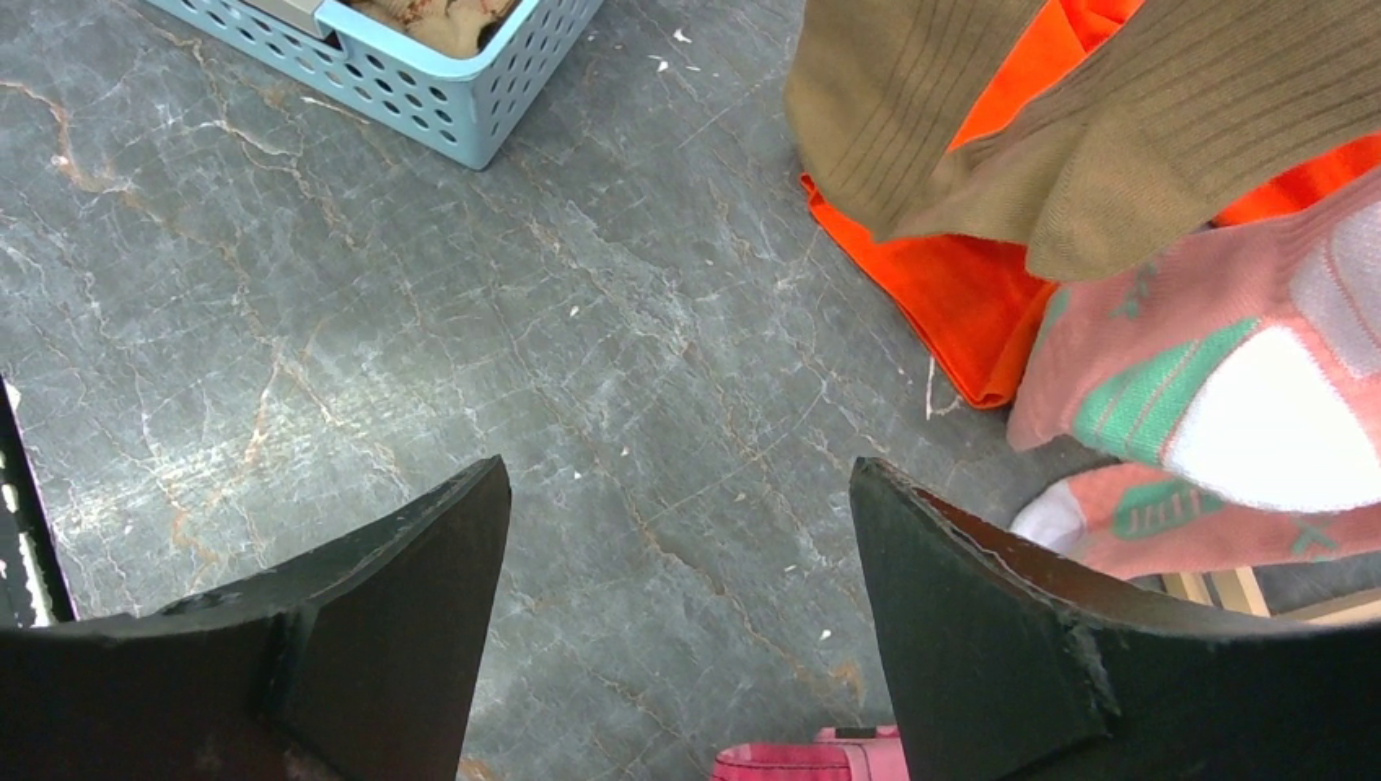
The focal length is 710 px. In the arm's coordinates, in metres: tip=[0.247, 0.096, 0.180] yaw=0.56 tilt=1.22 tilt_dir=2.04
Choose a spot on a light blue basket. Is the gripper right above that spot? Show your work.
Light blue basket: at (453, 101)
Going straight down, the gripper lands at: (595, 550)
Offset right in the image ≈ -0.073 m
Offset up in the image ≈ 0.178 m
Image right, in the arm's axes = (cos(yaw), sin(yaw)) = (cos(0.56), sin(0.56)) = (0.847, 0.531)
Image up, in the arm's axes = (-sin(yaw), cos(yaw)) = (-0.531, 0.847)
Move = offset right × image right + offset up × image up = -0.073 × (0.847, 0.531) + 0.178 × (-0.531, 0.847) = (-0.156, 0.112) m
Goal = tip + move = (0.247, 0.096) + (-0.156, 0.112) = (0.091, 0.208) m
Length of the move = √((-0.156)² + 0.112²) = 0.192 m
Lined up (within 0.02 m)? 0.192 ≥ 0.02, so no
